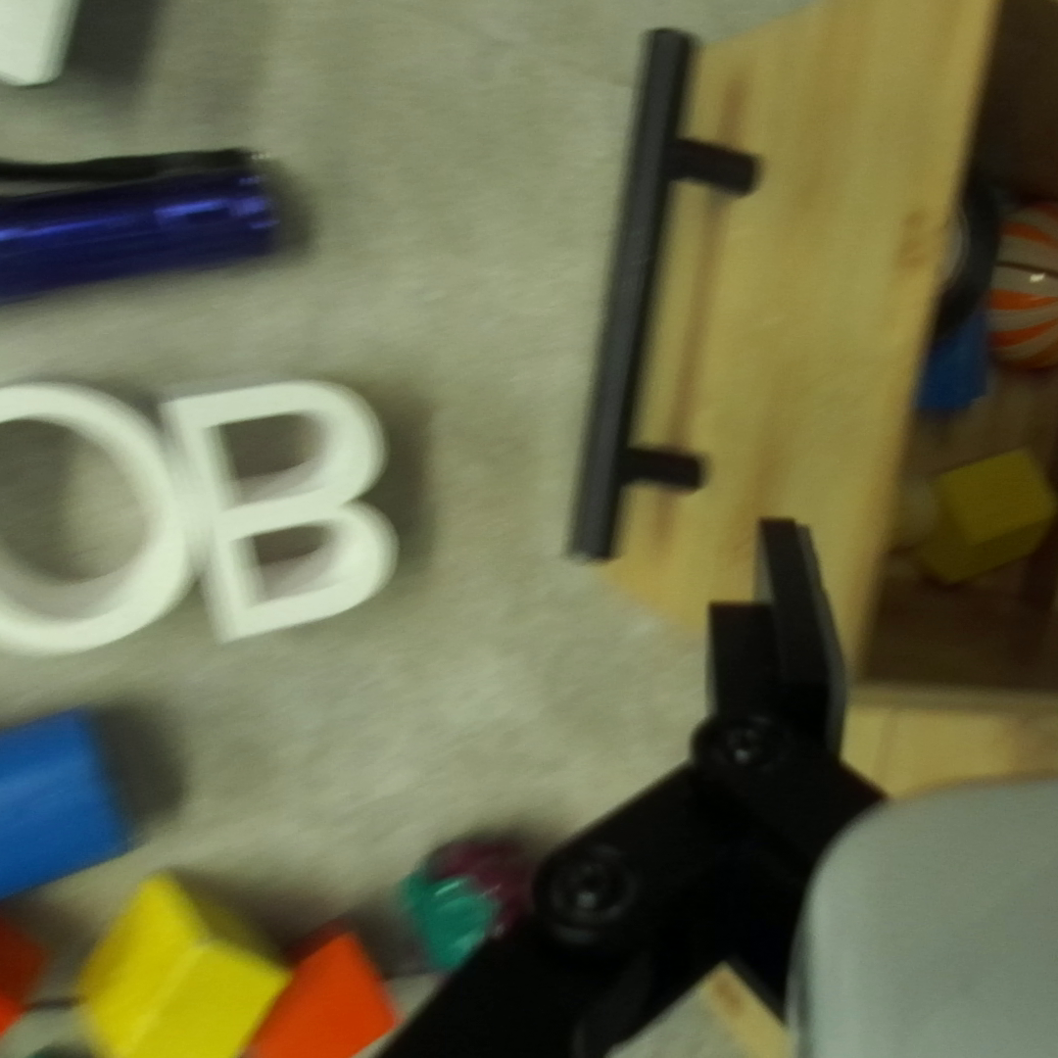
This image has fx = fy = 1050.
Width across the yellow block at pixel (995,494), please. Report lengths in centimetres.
I'd estimate 4.9 centimetres.
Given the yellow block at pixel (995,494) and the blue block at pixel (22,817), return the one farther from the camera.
The yellow block is further away.
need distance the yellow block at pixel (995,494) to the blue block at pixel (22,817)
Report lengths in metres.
Approximately 0.315 metres.
